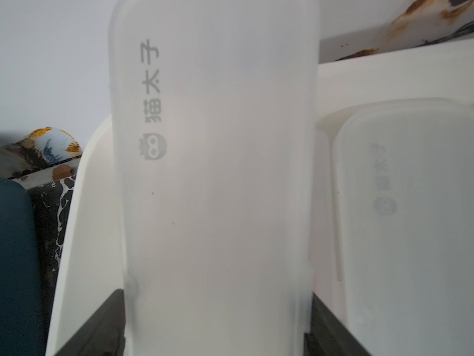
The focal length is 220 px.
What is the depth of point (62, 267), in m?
0.139
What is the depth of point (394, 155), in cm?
11.8
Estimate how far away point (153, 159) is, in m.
0.090
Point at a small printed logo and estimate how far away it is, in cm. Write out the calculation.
Location: (154, 146)
Endpoints: (139, 147), (167, 146)
Span in pixels = √((167 - 139)² + (147 - 146)²) = 28 px
Real span ≈ 1.2 cm
Distance = focal length · real span / span in pixels = 220 · 1.2 / 28 = 9.4 cm
